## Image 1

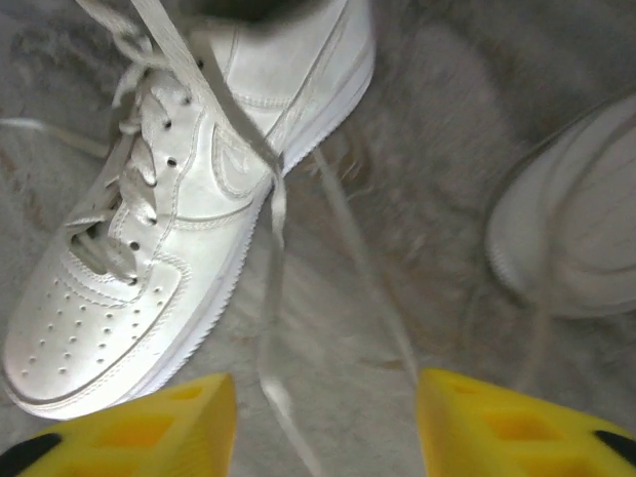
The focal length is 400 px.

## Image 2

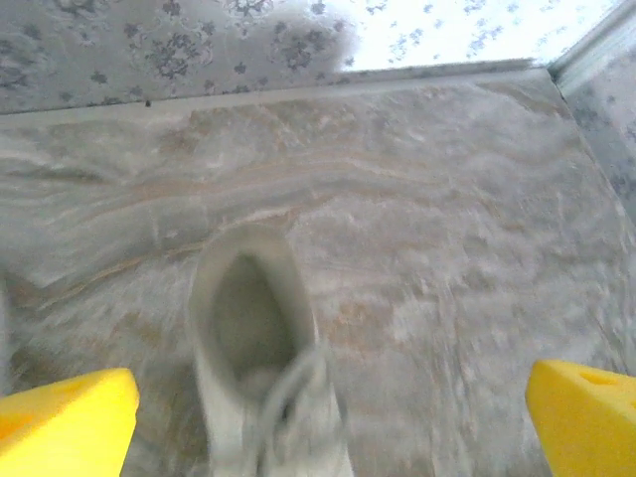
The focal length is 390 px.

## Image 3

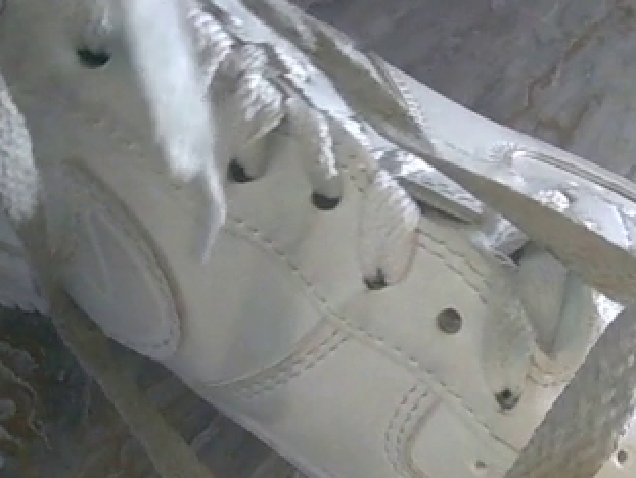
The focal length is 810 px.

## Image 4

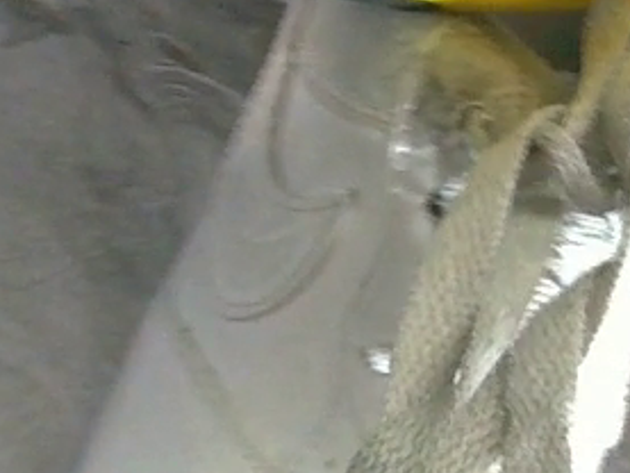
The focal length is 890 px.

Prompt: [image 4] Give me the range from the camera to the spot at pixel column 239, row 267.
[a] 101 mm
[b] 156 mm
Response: [b]

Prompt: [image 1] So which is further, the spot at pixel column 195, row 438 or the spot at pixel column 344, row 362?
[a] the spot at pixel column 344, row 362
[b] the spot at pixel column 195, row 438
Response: [a]

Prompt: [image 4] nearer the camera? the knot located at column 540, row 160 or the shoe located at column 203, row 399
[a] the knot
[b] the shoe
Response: [a]

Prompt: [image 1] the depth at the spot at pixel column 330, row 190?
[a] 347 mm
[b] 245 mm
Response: [b]

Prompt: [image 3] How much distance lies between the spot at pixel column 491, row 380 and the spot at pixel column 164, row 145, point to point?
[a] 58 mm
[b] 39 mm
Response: [a]

